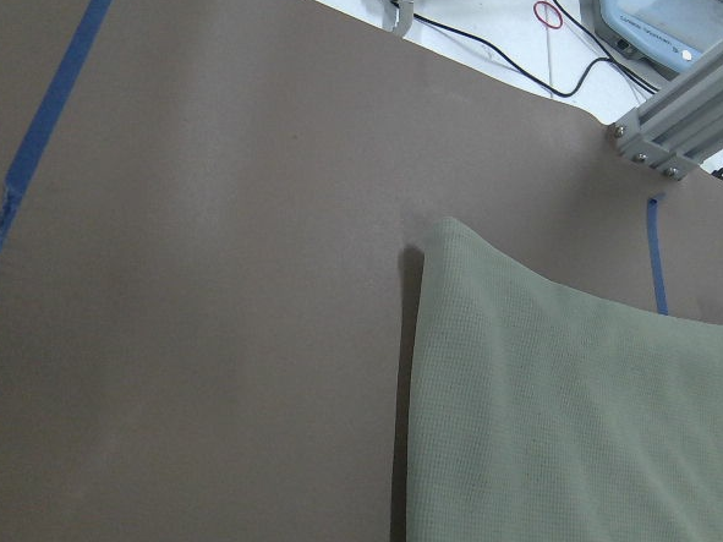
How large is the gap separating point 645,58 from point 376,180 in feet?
1.852

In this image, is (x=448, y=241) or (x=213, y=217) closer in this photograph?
(x=213, y=217)

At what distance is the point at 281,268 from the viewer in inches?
11.61

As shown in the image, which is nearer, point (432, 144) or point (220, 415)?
point (220, 415)

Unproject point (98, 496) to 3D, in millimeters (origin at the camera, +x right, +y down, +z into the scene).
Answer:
(-104, 89, 222)

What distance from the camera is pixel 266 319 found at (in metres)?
0.280

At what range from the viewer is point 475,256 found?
0.345m

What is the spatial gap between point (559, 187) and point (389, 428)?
8.88 inches

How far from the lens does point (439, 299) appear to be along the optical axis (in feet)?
1.056

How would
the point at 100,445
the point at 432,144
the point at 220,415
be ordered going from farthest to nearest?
the point at 432,144, the point at 220,415, the point at 100,445

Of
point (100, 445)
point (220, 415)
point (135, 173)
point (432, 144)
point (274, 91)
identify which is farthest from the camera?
point (432, 144)

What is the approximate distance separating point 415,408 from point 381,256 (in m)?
0.087

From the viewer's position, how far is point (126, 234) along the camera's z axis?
270 mm

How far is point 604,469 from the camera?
1.058 ft

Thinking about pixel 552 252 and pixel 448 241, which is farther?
pixel 552 252

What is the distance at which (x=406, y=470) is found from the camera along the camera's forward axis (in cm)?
27.9

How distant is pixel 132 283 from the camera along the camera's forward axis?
0.858 feet

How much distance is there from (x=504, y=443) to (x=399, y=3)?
43.9cm

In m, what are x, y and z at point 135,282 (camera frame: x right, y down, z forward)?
(-0.105, 0.005, 0.262)

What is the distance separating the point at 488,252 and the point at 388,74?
0.139m

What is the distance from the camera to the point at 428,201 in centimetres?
35.5

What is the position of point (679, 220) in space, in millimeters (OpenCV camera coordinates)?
(250, -39, 450)

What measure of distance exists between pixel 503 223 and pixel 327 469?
198mm
